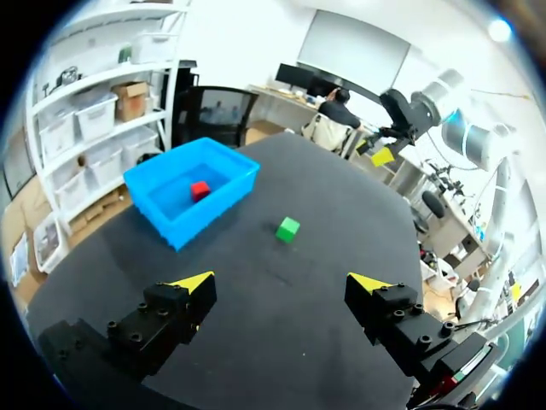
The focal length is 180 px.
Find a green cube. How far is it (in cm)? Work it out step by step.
Location: (287, 231)
Endpoints: (282, 240), (292, 220)
Size in the image = sqrt((292 - 282)**2 + (240 - 220)**2) = 22 px
Physical size ~ 4.3 cm
Distance = focal length * physical size / size in the image = 180 * 4.3 / 22 = 35.2 cm
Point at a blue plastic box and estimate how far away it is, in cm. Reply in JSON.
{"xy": [158, 184], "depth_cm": 31.3}
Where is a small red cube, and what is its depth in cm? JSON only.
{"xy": [200, 188], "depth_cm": 31.7}
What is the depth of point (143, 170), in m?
0.262
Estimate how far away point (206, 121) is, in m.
1.011
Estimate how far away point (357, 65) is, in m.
2.104
